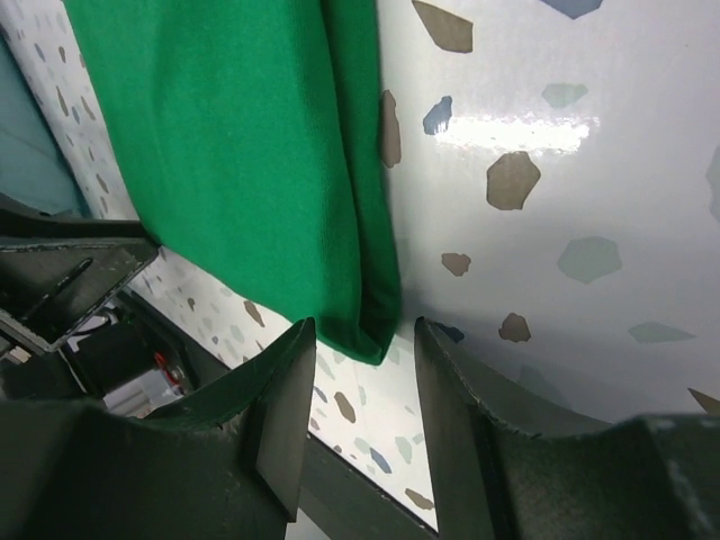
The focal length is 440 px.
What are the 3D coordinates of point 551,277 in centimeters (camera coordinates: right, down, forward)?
(4.4, 0.0, 10.7)

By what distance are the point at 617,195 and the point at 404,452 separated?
15.2 cm

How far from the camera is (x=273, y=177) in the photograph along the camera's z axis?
14.3 cm

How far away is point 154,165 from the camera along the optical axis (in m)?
0.225

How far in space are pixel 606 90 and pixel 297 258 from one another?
103 mm

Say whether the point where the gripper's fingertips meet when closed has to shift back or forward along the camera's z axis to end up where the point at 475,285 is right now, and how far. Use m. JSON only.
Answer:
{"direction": "back", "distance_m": 0.024}

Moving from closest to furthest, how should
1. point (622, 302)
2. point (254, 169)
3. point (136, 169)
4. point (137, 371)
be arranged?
1. point (622, 302)
2. point (254, 169)
3. point (136, 169)
4. point (137, 371)

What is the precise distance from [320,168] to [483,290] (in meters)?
0.057

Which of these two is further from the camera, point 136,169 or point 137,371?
point 137,371

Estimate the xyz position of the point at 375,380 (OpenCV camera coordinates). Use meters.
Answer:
(0.003, 0.044, 0.190)

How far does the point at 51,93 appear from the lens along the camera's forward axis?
36.0cm

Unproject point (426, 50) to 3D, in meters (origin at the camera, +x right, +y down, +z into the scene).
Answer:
(0.014, -0.053, 0.103)

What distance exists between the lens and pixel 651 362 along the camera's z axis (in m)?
0.098

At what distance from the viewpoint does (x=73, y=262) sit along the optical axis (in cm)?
25.2

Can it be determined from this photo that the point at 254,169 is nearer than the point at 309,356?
No

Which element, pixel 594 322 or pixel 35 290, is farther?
pixel 35 290

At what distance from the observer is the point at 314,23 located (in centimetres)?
10.6

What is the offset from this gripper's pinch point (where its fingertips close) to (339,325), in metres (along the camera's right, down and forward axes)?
(-0.009, -0.001, 0.003)

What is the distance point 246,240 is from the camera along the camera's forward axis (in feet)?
0.576

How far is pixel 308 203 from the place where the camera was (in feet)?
0.442

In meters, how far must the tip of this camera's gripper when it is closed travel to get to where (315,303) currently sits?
0.020

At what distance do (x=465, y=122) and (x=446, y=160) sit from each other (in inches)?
0.46

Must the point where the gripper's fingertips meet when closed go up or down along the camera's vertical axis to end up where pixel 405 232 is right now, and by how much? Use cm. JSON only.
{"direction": "up", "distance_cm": 3.2}

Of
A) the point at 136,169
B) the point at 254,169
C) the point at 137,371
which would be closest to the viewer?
the point at 254,169

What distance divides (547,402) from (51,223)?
30.9 cm

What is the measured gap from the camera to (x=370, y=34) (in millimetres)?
110

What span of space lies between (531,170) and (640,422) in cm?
7.5
